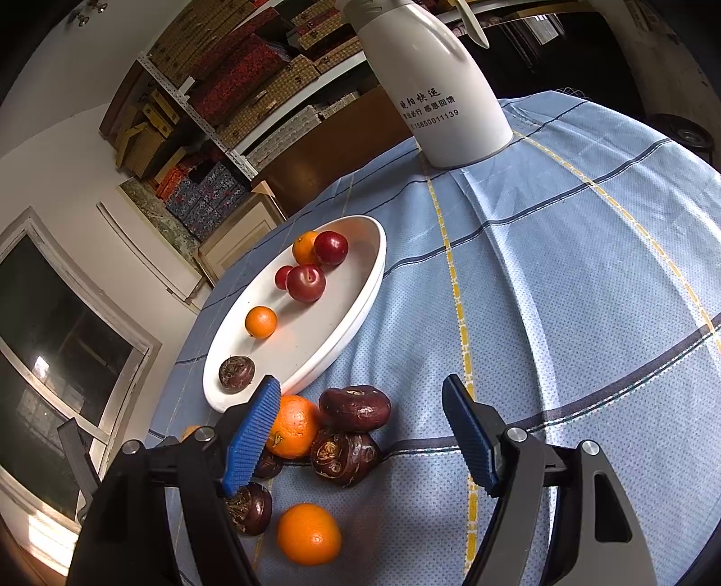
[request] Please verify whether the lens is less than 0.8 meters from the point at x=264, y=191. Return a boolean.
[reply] false
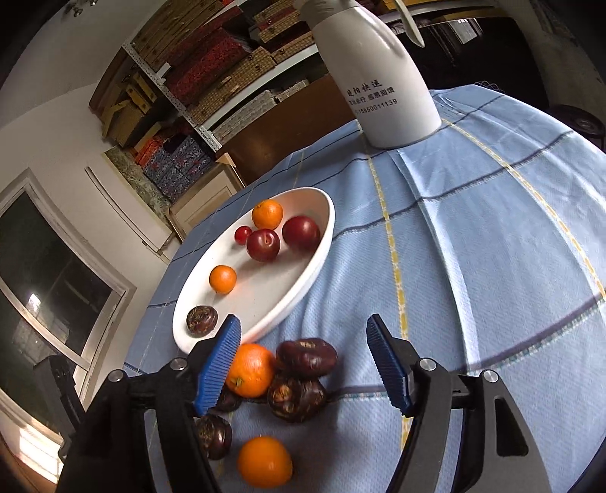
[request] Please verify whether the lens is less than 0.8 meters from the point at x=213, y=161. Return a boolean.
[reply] false
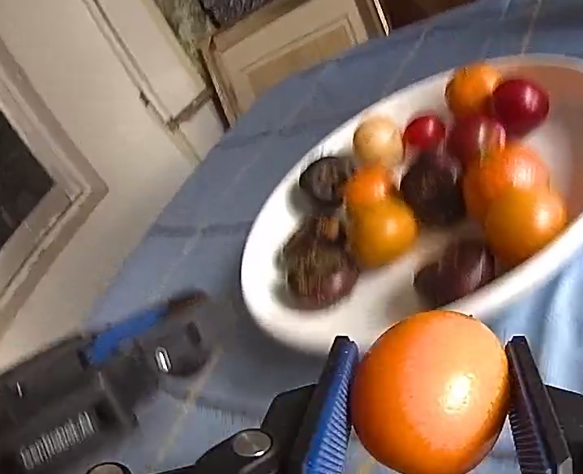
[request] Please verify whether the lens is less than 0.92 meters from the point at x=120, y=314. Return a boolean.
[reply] true
